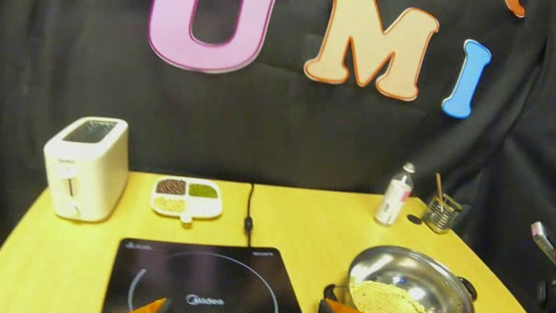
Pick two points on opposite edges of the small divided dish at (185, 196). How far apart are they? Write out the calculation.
Real size ≈ 16.1 cm
Edges: (151, 197), (221, 203)
Size in pixels = √((221 - 151)² + (203 - 197)²) = 70 px
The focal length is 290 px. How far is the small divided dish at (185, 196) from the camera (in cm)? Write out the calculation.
Distance from the camera = focal length · real size / size in pixels = 290 · 16.1 / 70 = 66.7 cm
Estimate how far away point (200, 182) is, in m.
0.726
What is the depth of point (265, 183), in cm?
78.9
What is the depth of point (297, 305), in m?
0.376
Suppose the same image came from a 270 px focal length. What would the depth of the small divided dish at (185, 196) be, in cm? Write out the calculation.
Distance from the camera = focal length · real size / size in pixels = 270 · 16.1 / 70 = 62.1 cm
